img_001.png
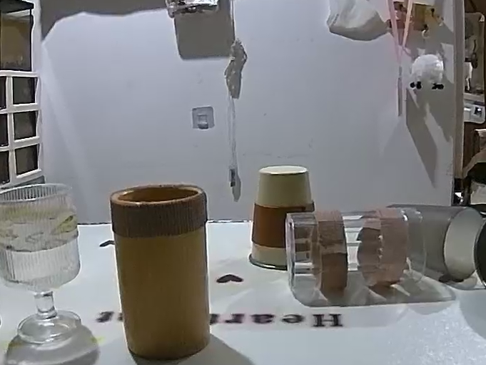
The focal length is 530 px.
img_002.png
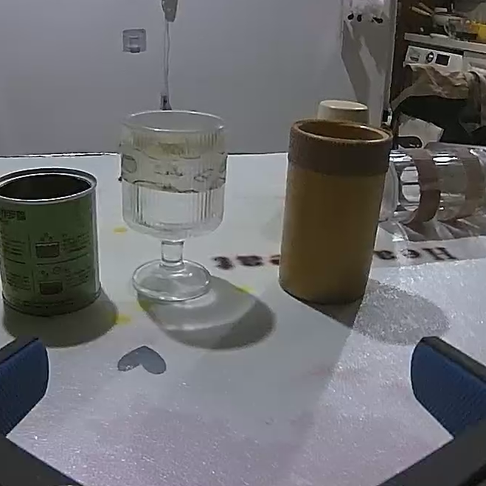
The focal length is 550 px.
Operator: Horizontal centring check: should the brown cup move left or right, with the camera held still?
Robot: left
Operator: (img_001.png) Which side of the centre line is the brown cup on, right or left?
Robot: left
